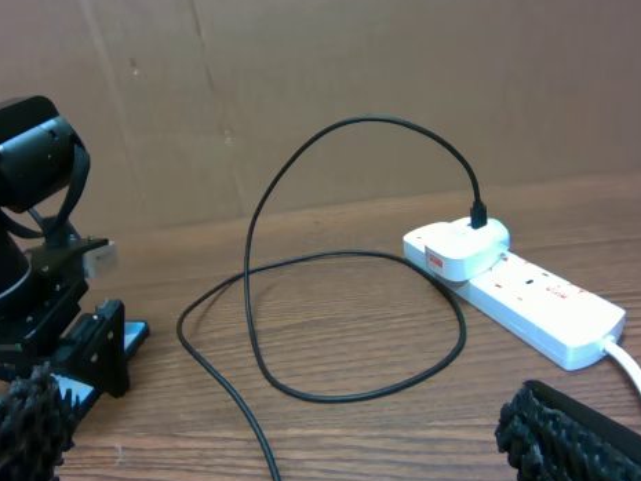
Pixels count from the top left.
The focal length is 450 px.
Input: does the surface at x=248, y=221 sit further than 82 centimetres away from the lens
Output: No
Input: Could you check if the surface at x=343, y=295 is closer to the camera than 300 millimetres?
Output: No
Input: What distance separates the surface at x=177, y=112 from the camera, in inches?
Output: About 23.2 inches
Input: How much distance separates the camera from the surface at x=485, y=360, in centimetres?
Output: About 33.6 centimetres
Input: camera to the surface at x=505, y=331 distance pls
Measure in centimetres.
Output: About 36.0 centimetres
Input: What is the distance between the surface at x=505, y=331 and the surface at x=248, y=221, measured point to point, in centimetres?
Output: About 38.1 centimetres
